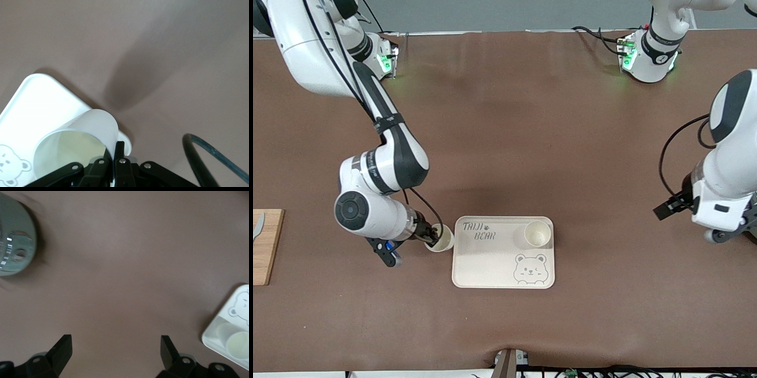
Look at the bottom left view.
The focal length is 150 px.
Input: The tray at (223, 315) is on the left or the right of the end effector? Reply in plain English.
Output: Horizontally, the tray at (223, 315) is offset from the gripper to the right.
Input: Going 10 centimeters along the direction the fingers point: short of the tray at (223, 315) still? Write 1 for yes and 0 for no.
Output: 1
